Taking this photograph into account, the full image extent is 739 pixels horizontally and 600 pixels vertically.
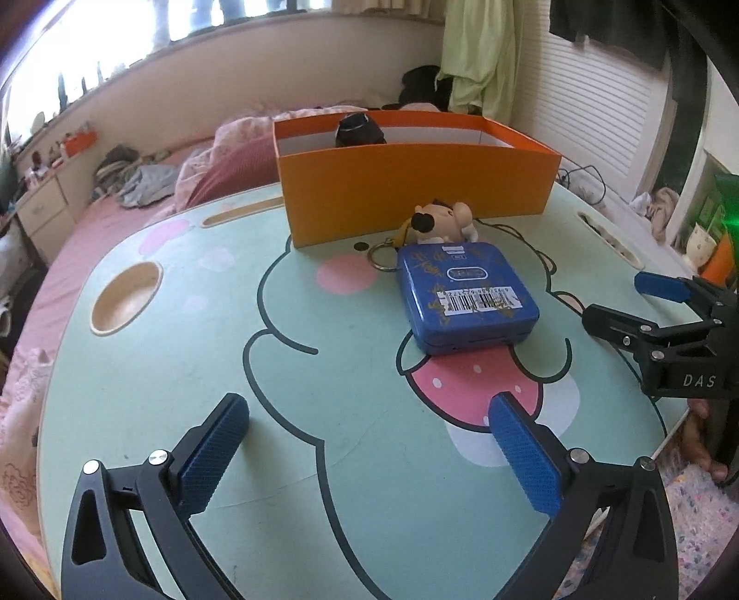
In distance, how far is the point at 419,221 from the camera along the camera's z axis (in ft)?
0.521

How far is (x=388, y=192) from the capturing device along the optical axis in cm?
17.5

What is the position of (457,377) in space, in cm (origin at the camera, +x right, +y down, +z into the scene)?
(4.0, 2.9, 12.4)

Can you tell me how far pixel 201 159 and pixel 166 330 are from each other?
1.931 feet

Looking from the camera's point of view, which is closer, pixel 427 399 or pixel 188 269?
pixel 427 399

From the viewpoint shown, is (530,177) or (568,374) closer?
(568,374)

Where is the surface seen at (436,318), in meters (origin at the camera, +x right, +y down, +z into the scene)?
(0.029, 0.002, 0.121)

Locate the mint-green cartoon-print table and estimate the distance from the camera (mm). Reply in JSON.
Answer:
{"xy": [193, 369], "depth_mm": 127}

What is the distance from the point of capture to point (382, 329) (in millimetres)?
144

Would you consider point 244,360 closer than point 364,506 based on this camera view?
No

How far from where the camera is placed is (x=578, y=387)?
11.6 cm

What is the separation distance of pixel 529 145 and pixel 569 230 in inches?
3.59

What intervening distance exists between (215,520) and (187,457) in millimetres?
44

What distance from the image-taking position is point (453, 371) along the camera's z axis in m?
0.127

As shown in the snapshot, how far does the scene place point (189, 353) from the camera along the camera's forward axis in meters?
0.133

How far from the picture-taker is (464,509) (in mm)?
86

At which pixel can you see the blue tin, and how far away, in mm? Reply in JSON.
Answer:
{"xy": [466, 296], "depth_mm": 128}

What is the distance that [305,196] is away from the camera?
161mm

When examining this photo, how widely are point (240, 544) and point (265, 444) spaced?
0.150ft
